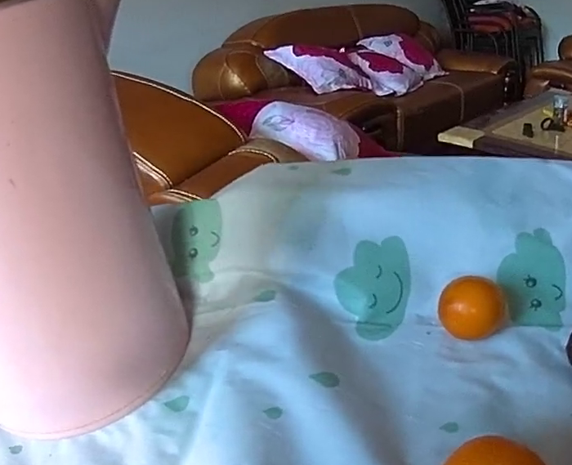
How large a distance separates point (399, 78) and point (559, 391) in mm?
2603

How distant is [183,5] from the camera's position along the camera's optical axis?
2.445m

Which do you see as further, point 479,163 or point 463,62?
point 463,62

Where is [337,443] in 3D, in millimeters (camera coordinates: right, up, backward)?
(22, -87, -195)

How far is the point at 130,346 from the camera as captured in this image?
0.237 metres

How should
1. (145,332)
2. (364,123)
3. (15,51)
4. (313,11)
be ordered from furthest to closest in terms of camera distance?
(313,11)
(364,123)
(145,332)
(15,51)

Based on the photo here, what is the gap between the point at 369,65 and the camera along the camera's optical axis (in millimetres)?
2579

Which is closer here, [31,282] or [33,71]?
[33,71]

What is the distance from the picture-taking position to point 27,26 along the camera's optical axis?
17.1 centimetres

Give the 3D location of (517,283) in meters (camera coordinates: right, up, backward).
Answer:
(0.139, -0.026, -0.279)

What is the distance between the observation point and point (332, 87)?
2277 mm

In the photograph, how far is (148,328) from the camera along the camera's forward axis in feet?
0.814

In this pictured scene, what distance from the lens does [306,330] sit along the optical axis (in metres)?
0.263

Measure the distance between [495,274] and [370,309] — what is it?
8.0cm

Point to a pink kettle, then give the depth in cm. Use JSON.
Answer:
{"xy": [7, 212], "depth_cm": 18.7}

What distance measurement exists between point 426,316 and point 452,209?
0.220ft

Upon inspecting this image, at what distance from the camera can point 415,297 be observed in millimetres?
284

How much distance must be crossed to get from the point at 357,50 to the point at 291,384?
2.827m

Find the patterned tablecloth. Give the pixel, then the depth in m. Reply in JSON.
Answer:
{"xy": [220, 434], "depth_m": 0.208}
